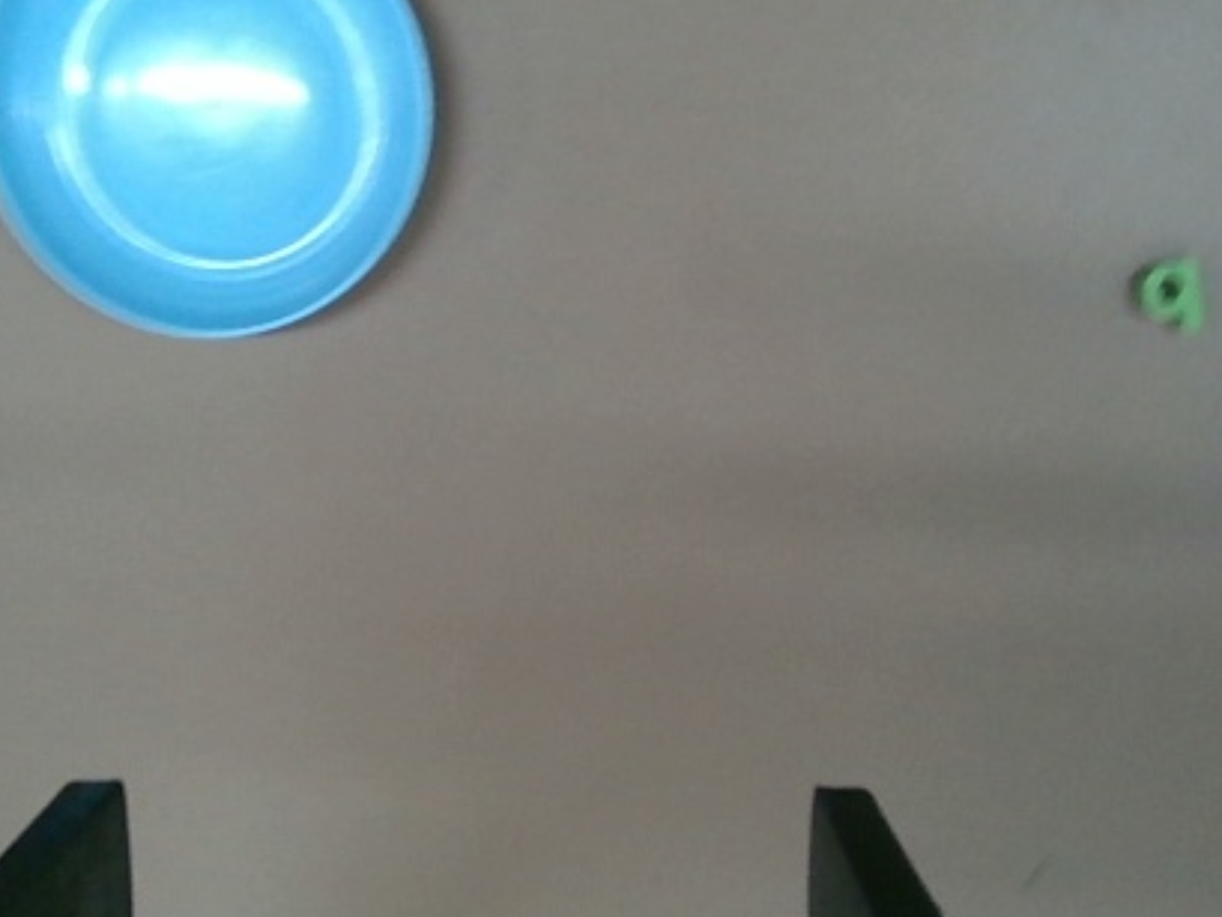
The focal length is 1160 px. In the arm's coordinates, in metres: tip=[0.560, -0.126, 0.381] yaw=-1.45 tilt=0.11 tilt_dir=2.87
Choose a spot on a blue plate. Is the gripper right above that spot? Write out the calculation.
Blue plate: pixel (198, 94)
Where the gripper would land: (552, 394)
Offset right in the picture ≈ -0.153 m
Offset up in the picture ≈ 0.139 m
Picture right, in the arm's axes = (cos(yaw), sin(yaw)) = (cos(-1.45), sin(-1.45)) = (0.121, -0.993)
Picture up, in the arm's axes = (-sin(yaw), cos(yaw)) = (0.993, 0.121)
Move = offset right × picture right + offset up × picture up = -0.153 × (0.121, -0.993) + 0.139 × (0.993, 0.121) = (0.120, 0.169) m
Goal = tip + move = (0.560, -0.126) + (0.120, 0.169) = (0.680, 0.043) m
Length of the move = √(0.120² + 0.169²) = 0.207 m
Lined up (within 0.02 m)? 0.207 ≥ 0.02, so no
